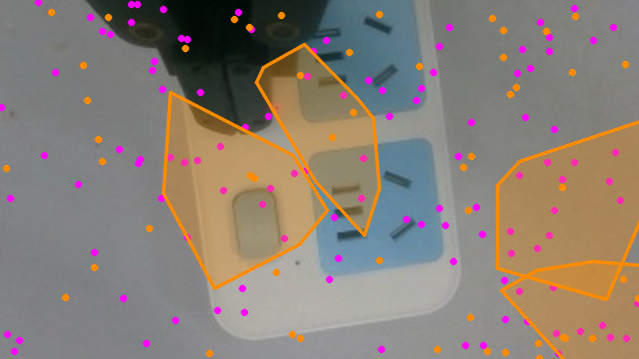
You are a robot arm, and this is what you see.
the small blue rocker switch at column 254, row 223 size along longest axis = 18 millimetres.
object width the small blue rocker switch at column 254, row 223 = 12 millimetres.
